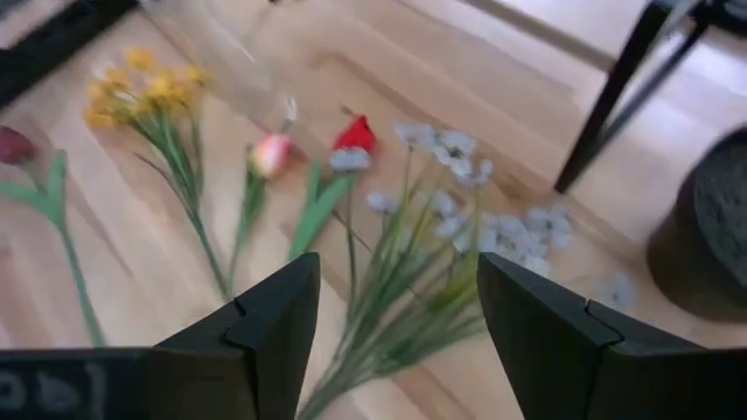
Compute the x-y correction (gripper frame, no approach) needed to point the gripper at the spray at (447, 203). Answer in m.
right 0.055, down 0.056
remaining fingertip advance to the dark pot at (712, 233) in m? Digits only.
0.089
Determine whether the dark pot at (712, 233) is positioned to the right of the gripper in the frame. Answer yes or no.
yes
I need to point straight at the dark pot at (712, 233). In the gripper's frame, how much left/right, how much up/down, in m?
right 0.174, down 0.029
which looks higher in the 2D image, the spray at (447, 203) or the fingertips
the spray at (447, 203)
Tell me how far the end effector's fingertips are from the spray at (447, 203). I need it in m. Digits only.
0.227
